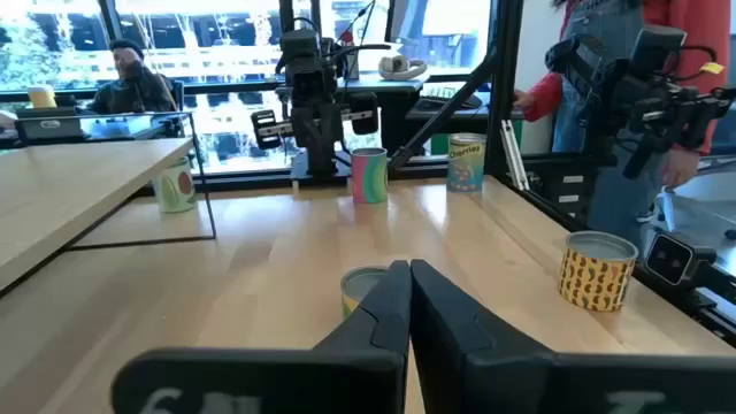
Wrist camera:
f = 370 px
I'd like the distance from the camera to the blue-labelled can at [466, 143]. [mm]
roughly 656 millimetres
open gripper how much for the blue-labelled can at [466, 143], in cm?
roughly 6 centimetres
